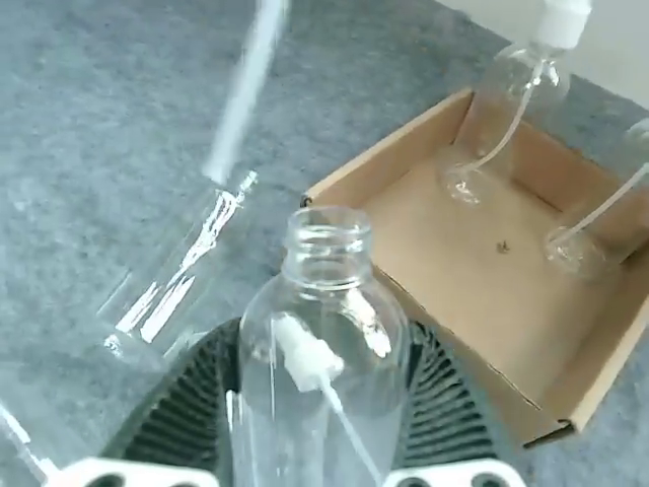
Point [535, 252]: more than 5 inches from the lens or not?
Yes.
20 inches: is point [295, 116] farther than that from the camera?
No.
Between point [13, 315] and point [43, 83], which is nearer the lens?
Point [13, 315].
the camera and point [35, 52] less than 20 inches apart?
Yes.
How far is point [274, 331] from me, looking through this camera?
Roughly 4.4 inches.
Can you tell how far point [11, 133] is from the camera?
Roughly 10.8 inches.
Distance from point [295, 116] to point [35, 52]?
Roughly 7.4 inches.
